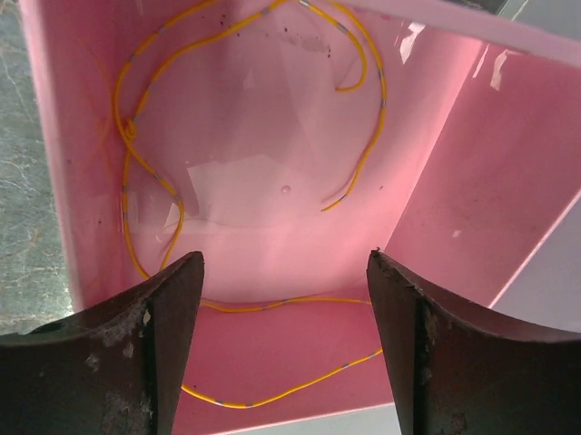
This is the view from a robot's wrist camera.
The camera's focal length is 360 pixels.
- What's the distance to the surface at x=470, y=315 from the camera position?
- 8.2 centimetres
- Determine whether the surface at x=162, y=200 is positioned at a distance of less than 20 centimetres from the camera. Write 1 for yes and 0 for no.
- 1
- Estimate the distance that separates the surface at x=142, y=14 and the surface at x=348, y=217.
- 12.8 centimetres
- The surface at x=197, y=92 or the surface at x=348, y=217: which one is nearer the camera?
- The surface at x=197, y=92
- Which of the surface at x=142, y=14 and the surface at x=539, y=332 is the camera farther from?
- The surface at x=142, y=14
